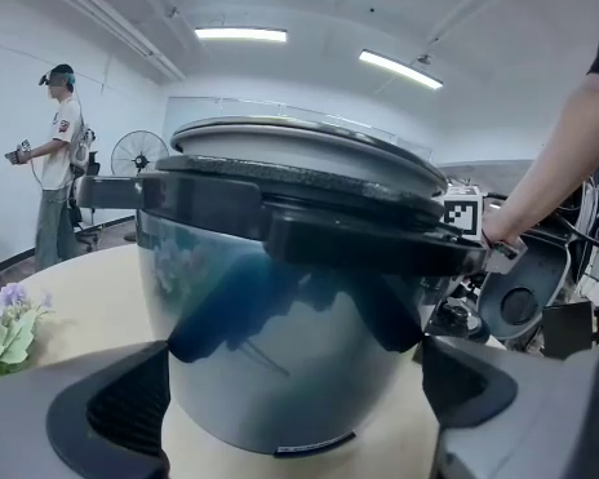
(1) What is the depth value of the spot at pixel (449, 134)? In feet, please. Format: JSON
Solution: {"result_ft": 10.9}
(2) What is the depth value of the spot at pixel (167, 112)? In feet, please. Format: JSON
Solution: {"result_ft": 10.2}
(3) What is the depth value of the spot at pixel (149, 120)? In feet, please. Format: JSON
Solution: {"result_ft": 9.3}
(4) What is the depth value of the spot at pixel (245, 114)? In feet, please. Format: JSON
Solution: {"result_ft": 10.7}
(5) What is the depth value of the spot at pixel (311, 87)? In feet, please. Format: JSON
Solution: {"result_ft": 10.5}
(6) What is the depth value of the spot at pixel (304, 78)? In feet, please. Format: JSON
Solution: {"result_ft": 10.3}
(7) The spot at pixel (413, 100) to the spot at pixel (167, 112), how far? In feet, please. Format: JSON
Solution: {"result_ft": 16.5}
(8) distance camera the spot at pixel (413, 100)
In feet, please. Format: JSON
Solution: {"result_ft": 10.8}
